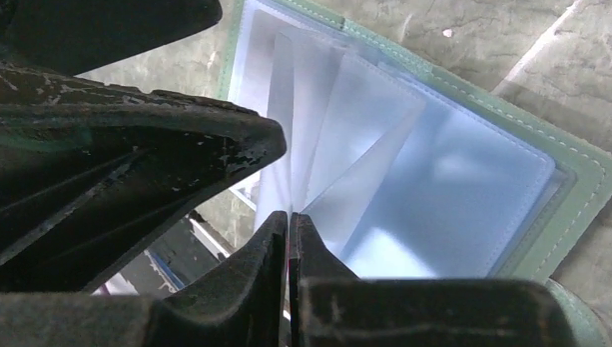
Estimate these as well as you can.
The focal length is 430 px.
**How far back from the lens is the point at <75, 158>?
[A] 17.9 centimetres
[B] 9.1 centimetres
[C] 35.1 centimetres
[D] 68.8 centimetres**
B

**How far back from the lens is the point at <562, 21>?
[A] 11.2 centimetres
[B] 23.4 centimetres**
A

**How far back from the lens is the point at <206, 144>?
[A] 47.9 centimetres
[B] 17.3 centimetres
[C] 10.4 centimetres
[D] 28.8 centimetres**
C

**How far back from the lens is the point at <122, 220>?
[A] 5.0 centimetres
[B] 10.9 centimetres**
B

**How far back from the lens is the point at <118, 242>?
[A] 15.5 centimetres
[B] 7.7 centimetres
[C] 10.9 centimetres
[D] 5.4 centimetres**
C

**How far back from the lens is the point at <261, 19>?
[A] 17.6 centimetres
[B] 27.5 centimetres
[C] 67.2 centimetres
[D] 43.0 centimetres**
A

**At what distance from the camera does the point at <301, 81> appear?
[A] 98.0 centimetres
[B] 17.4 centimetres
[C] 55.0 centimetres
[D] 30.9 centimetres**
B

**distance the point at <118, 242> and the point at <562, 21>
[A] 12.8 centimetres
[B] 6.6 centimetres**
A

